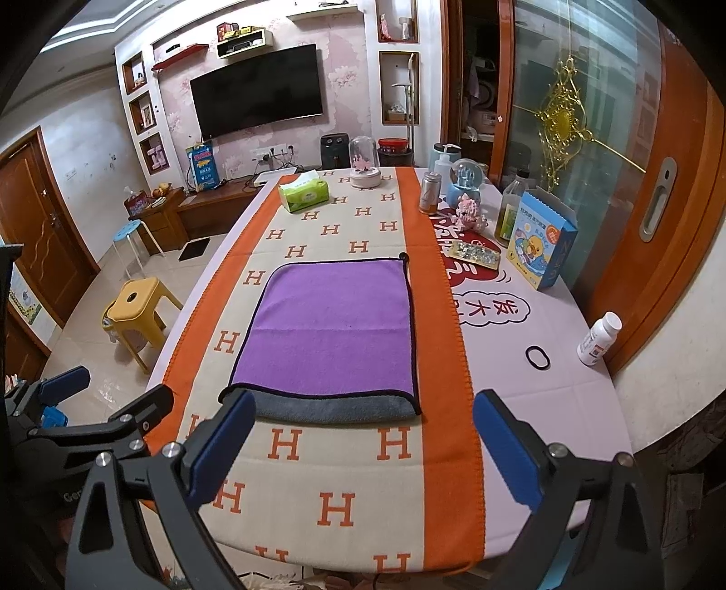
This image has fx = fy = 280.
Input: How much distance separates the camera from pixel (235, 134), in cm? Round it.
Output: 186 cm.
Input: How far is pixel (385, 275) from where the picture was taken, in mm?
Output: 553 mm.
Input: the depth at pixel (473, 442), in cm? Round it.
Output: 33 cm.
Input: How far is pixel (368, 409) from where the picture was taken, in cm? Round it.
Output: 36 cm.
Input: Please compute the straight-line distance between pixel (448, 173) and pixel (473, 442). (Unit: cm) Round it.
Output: 74 cm.
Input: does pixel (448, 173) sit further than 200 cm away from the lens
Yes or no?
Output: No.
